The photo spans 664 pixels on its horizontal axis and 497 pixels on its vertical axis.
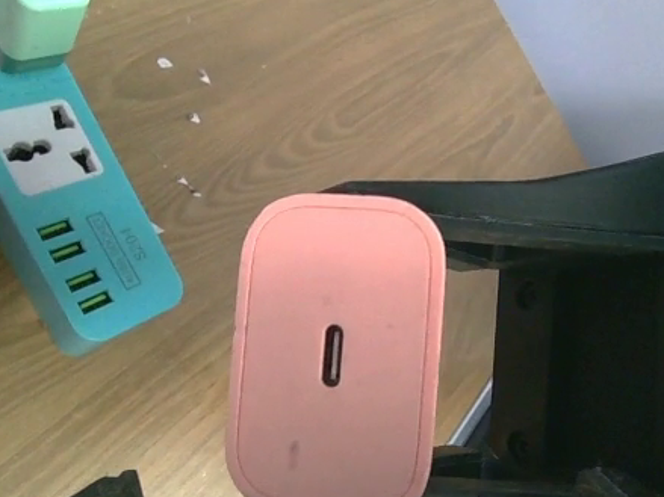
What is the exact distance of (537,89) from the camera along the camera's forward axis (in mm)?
554

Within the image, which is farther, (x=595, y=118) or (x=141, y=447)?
(x=595, y=118)

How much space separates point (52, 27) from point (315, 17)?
0.212 meters

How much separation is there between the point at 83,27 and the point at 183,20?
5.7cm

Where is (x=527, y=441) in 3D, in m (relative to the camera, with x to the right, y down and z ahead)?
(0.050, 0.050, 0.147)

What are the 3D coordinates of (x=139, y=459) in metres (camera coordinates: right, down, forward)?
(-0.082, 0.091, 0.250)

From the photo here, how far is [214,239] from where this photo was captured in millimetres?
304

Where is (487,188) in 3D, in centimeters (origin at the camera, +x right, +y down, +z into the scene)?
(2.6, -1.0, 10.0)

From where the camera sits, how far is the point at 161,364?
0.268 meters

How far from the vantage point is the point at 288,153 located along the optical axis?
350 mm

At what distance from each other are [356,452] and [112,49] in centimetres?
28.2

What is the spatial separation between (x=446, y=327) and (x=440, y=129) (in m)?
0.151

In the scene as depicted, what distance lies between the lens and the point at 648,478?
12.0 cm

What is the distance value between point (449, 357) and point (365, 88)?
0.188m

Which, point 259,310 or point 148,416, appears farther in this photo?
point 148,416

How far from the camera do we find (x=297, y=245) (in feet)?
0.256

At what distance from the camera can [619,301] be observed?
0.133 metres

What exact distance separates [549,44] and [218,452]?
495 mm

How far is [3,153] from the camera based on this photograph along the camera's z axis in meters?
0.226

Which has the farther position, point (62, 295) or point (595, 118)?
point (595, 118)

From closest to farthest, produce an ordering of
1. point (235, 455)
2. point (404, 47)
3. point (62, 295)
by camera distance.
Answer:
point (235, 455) < point (62, 295) < point (404, 47)

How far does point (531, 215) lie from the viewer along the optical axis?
0.100 metres

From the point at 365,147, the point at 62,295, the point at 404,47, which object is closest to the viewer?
the point at 62,295
